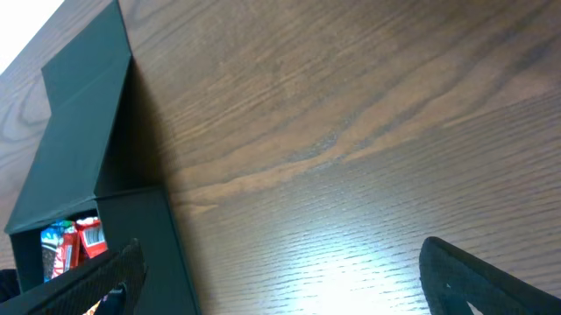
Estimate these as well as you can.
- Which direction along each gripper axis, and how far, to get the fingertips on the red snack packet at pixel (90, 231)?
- left by 8.5 inches, down by 5.6 inches, forward by 7.3 inches
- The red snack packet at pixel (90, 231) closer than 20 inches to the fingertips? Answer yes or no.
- yes
